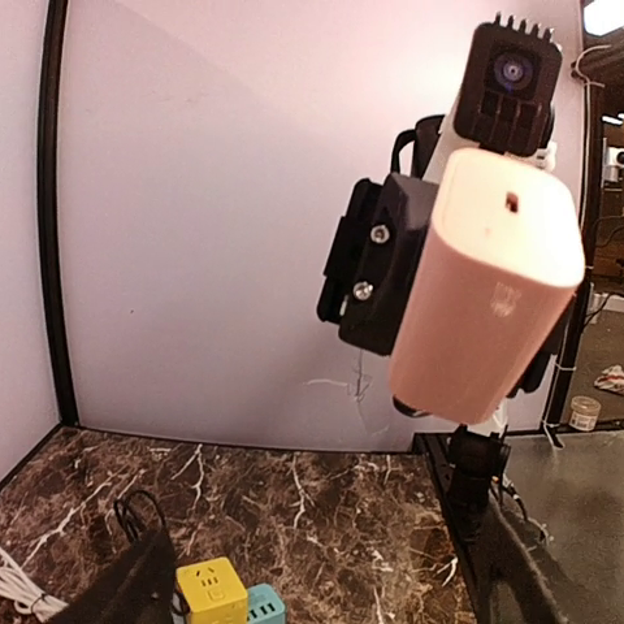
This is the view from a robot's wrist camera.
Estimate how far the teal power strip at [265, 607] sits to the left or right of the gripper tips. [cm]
From here, 3.8 cm to the left.
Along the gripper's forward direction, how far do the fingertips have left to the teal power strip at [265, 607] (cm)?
The teal power strip at [265, 607]: 18.4 cm.
